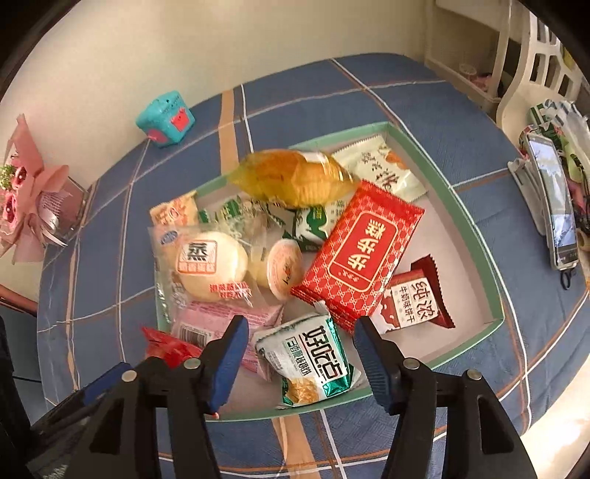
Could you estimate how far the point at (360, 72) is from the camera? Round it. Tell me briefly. 12 inches, roughly.
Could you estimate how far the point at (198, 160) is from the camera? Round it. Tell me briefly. 11 inches, roughly.
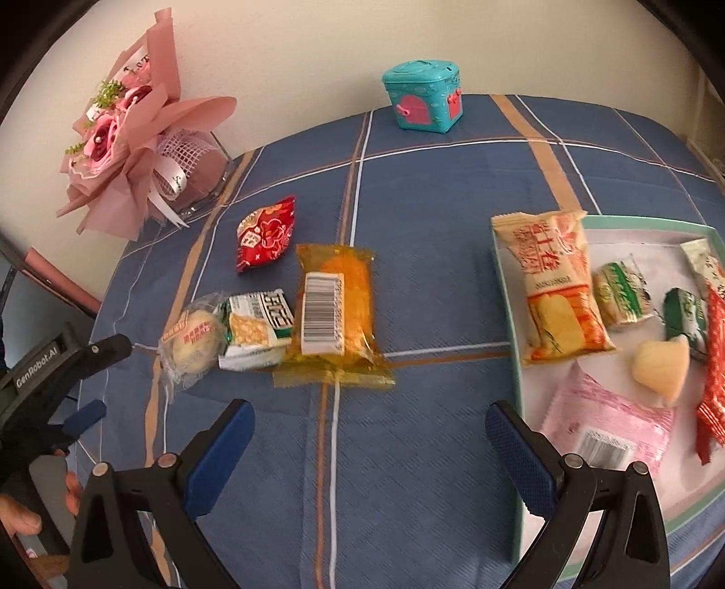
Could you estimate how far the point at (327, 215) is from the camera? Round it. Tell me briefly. 10 inches, roughly.
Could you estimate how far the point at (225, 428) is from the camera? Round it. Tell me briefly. 3 inches, roughly.
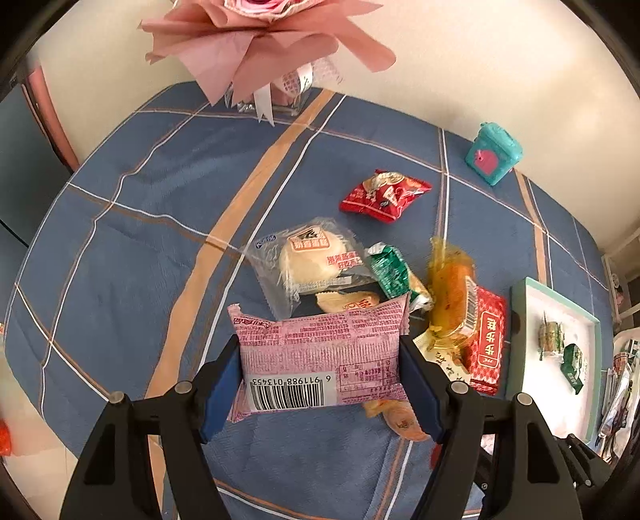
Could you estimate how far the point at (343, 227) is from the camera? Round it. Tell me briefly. 9 inches, roughly.
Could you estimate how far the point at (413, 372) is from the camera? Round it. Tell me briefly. 3 inches, roughly.
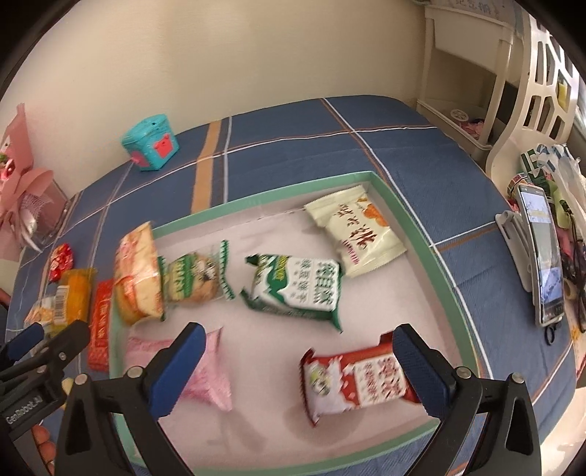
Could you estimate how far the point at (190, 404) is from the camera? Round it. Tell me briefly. 6 inches, roughly.
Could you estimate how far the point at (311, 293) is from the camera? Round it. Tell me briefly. 6 inches, roughly.
